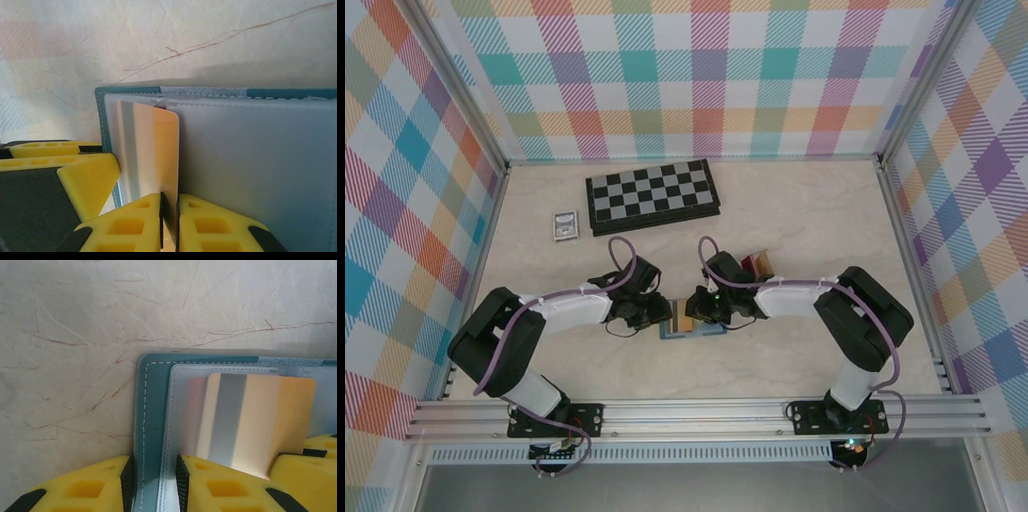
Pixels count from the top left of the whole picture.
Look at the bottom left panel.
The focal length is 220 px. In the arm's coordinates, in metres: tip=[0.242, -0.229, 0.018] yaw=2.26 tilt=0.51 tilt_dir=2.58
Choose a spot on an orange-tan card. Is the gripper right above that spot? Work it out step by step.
Orange-tan card: pixel (247, 421)
Where the gripper would land: (155, 466)
Offset right in the picture ~ 0.043 m
Offset up in the picture ~ 0.013 m
Picture right, in the arm's axes = (cos(yaw), sin(yaw)) = (cos(2.26), sin(2.26)) = (-0.636, 0.772)
Picture up, in the arm's axes = (-sin(yaw), cos(yaw)) = (-0.772, -0.636)
Move = offset right * picture right + offset up * picture up = 0.043 * (-0.636, 0.772) + 0.013 * (-0.772, -0.636) = (-0.037, 0.025) m
New position = tip + move = (0.242, -0.229) + (-0.037, 0.025) = (0.205, -0.204) m
Length of the move = sqrt((-0.037)**2 + 0.025**2) = 0.045 m
Lined up (within 0.02 m)? 0.045 >= 0.02, so no
